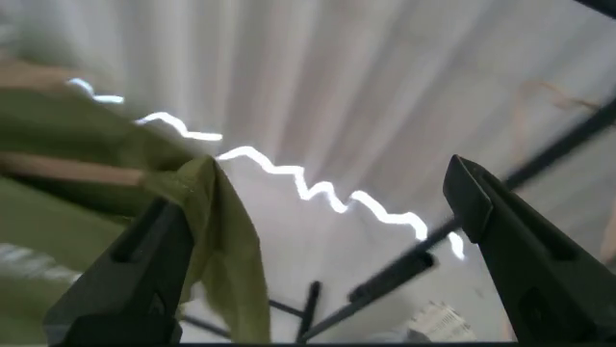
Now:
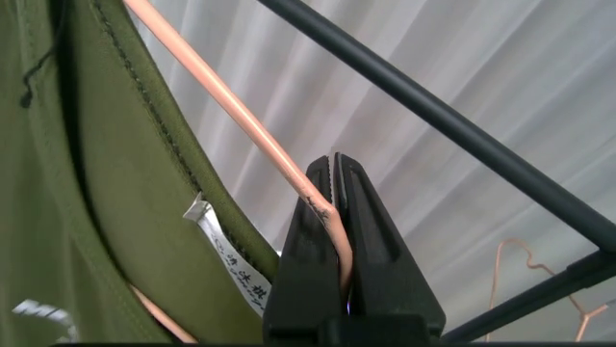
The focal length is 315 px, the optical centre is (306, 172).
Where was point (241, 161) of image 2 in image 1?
[216, 81]
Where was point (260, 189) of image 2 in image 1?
[246, 106]
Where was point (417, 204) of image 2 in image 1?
[416, 76]
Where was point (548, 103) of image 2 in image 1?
out of view
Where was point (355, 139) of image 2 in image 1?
[331, 17]
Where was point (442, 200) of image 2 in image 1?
[443, 64]
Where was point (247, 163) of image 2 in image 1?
[223, 81]
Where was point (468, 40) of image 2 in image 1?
out of view
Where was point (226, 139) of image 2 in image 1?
[191, 61]
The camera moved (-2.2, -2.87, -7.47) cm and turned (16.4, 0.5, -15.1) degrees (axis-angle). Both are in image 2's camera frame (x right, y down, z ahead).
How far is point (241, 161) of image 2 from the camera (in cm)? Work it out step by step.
Match in image 1: (216, 81)
Lens distortion: small
Without the rotation = (216, 81) rotated by (-16.4, -0.5, 15.1) degrees = (232, 153)
Shift in x = 232 − 241 = -9 px, too small to triangulate
Depth ≈ 129.6 cm
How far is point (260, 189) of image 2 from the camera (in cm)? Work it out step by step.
Match in image 1: (246, 106)
Lens distortion: small
Without the rotation = (246, 106) rotated by (-16.4, -0.5, 15.1) degrees = (252, 183)
Shift in x = 252 − 260 = -8 px, too small to triangulate
Depth ≈ 131.7 cm
